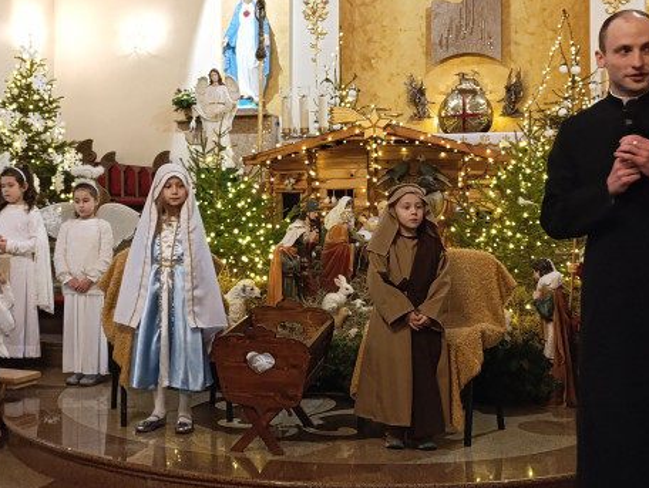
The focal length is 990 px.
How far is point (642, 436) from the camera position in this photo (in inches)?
156

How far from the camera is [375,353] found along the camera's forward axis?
6.31 m

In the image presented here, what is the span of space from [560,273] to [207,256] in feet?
9.82

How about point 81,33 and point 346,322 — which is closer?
point 346,322

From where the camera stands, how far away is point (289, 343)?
19.2 feet

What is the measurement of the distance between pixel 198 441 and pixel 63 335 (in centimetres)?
327

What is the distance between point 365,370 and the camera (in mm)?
6344

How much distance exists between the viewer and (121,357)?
6.63 m

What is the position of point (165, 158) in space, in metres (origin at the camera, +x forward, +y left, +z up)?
(14.95, 2.43, 1.31)

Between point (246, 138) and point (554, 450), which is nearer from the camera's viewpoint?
point (554, 450)

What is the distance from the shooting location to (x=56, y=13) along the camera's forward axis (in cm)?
1751

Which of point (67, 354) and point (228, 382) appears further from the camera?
point (67, 354)

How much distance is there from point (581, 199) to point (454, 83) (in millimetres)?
13583

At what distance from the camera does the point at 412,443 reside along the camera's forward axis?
6307 mm

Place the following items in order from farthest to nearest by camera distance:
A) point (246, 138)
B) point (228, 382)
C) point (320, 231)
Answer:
point (246, 138), point (320, 231), point (228, 382)

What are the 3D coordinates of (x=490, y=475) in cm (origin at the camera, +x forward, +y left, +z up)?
(567, -88, -126)

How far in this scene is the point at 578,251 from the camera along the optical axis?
28.9 feet

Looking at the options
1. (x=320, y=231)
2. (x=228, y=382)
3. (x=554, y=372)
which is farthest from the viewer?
(x=320, y=231)

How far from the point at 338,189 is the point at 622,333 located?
735 cm

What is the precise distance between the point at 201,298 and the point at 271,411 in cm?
94

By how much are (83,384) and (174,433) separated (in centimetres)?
208

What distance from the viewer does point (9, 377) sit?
735 cm

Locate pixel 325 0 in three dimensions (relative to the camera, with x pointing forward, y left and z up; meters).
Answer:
(16.26, -0.01, 4.02)
